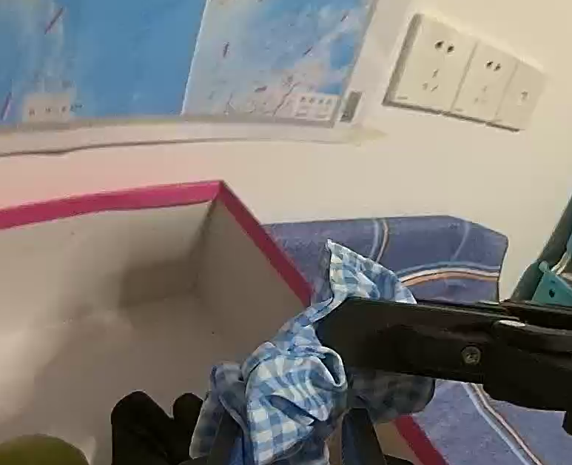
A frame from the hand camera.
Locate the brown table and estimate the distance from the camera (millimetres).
I can't spot any brown table.
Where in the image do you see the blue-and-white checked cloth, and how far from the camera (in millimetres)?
(288, 400), 107 mm
